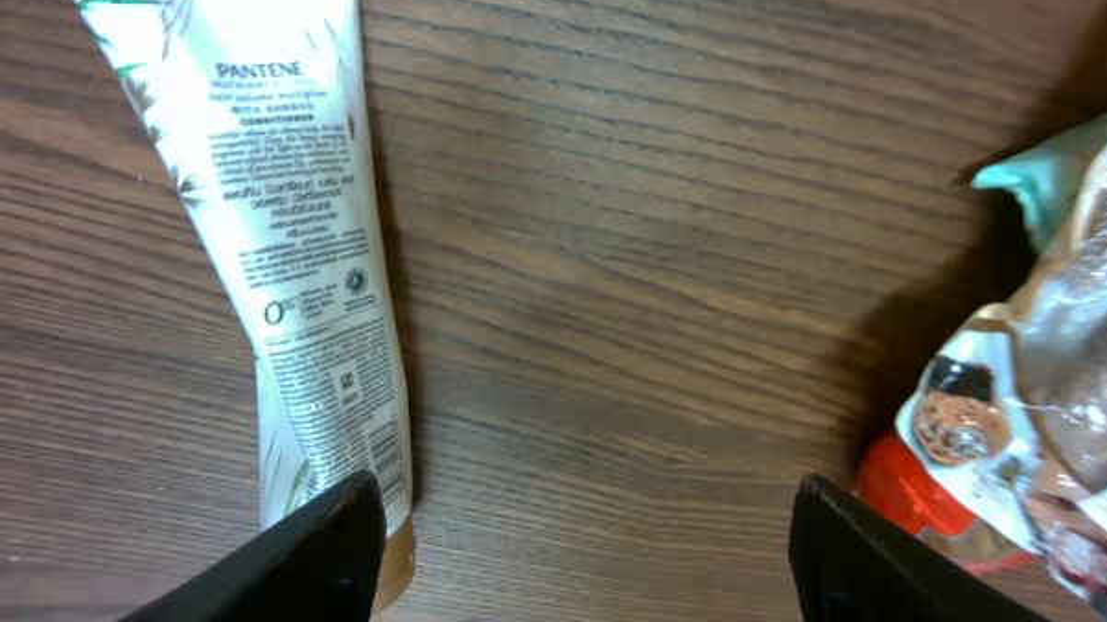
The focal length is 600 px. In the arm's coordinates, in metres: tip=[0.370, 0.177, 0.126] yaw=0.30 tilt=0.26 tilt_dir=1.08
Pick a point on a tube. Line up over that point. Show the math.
Tube: at (227, 34)
Where the gripper would land: (521, 296)
Offset right in the image ≈ -0.080 m
Offset up in the image ≈ 0.084 m
Image right, in the arm's axes = (cos(yaw), sin(yaw)) = (cos(0.30), sin(0.30)) = (0.955, 0.296)
Image up, in the arm's axes = (-sin(yaw), cos(yaw)) = (-0.296, 0.955)
Move = offset right * image right + offset up * image up = -0.080 * (0.955, 0.296) + 0.084 * (-0.296, 0.955) = (-0.101, 0.057) m
New position = tip + move = (0.370, 0.177) + (-0.101, 0.057) = (0.269, 0.234) m
Distance to move = sqrt((-0.101)^2 + 0.057^2) = 0.116 m
Lined up before moving (within 0.02 m)? 0.116 >= 0.02, so no
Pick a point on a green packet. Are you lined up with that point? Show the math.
Green packet: at (1041, 173)
Where the gripper would land: (521, 296)
Offset right in the image ≈ 0.189 m
Offset up in the image ≈ 0.044 m
Image right, in the arm's axes = (cos(yaw), sin(yaw)) = (cos(0.30), sin(0.30)) = (0.955, 0.296)
Image up, in the arm's axes = (-sin(yaw), cos(yaw)) = (-0.296, 0.955)
Move = offset right * image right + offset up * image up = 0.189 * (0.955, 0.296) + 0.044 * (-0.296, 0.955) = (0.167, 0.098) m
New position = tip + move = (0.370, 0.177) + (0.167, 0.098) = (0.537, 0.275) m
Distance to move = sqrt(0.167^2 + 0.098^2) = 0.194 m
Lined up (within 0.02 m)? 0.194 >= 0.02, so no
